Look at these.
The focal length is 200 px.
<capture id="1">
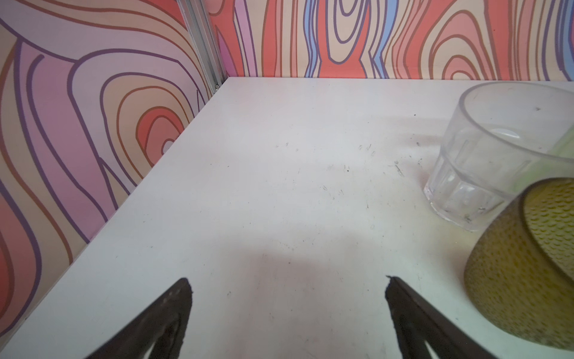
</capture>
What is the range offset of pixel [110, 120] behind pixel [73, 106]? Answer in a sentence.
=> Pixel [110, 120] is farther from the camera than pixel [73, 106] by 37 mm.
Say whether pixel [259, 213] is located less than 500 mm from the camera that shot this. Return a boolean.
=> True
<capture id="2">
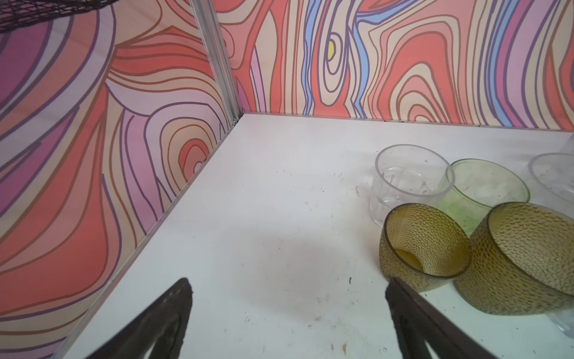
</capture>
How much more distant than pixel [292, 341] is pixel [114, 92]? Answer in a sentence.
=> Compared with pixel [292, 341], pixel [114, 92] is farther from the lens by 90 mm.
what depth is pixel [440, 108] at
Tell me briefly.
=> Pixel [440, 108] appears at a camera distance of 447 mm.
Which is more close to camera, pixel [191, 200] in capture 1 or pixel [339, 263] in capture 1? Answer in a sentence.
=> In the comparison between pixel [191, 200] in capture 1 and pixel [339, 263] in capture 1, the closer to the camera is pixel [339, 263] in capture 1.
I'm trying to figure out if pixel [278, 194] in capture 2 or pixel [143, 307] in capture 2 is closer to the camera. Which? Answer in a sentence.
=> Of pixel [278, 194] in capture 2 and pixel [143, 307] in capture 2, the shallower in depth is pixel [143, 307] in capture 2.
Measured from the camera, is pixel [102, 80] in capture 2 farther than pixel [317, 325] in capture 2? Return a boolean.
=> True
